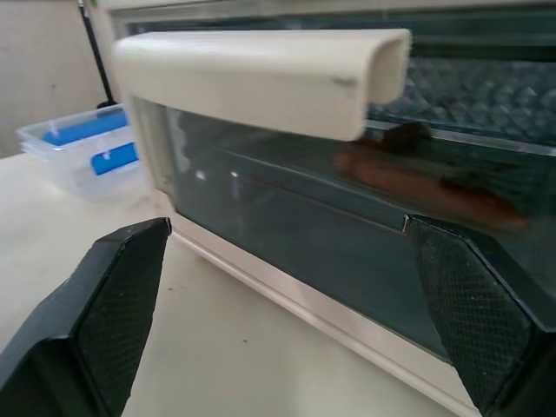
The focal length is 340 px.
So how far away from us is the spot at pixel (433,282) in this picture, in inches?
about 3.3 in
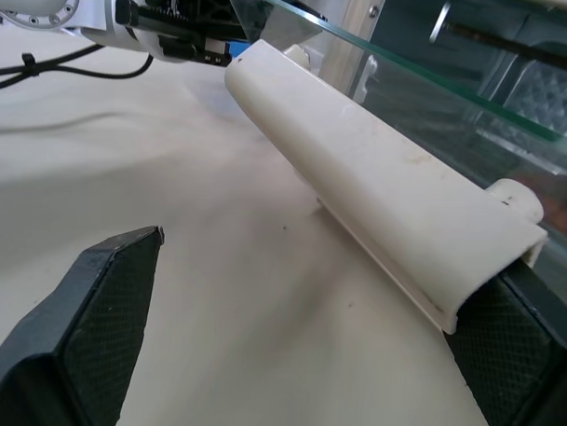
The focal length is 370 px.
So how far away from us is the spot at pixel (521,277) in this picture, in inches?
about 2.6 in
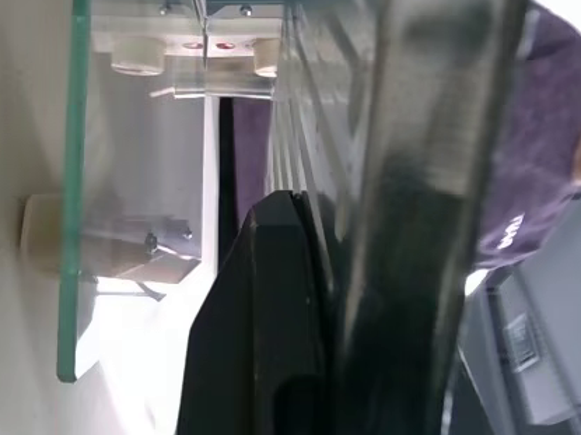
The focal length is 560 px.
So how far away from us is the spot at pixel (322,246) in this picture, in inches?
about 2.6 in
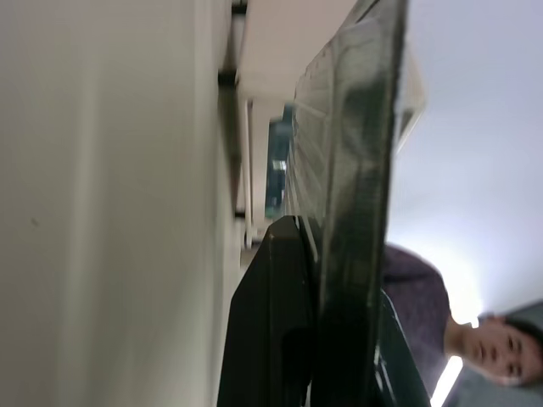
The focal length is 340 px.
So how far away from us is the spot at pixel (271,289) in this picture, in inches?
about 2.5 in
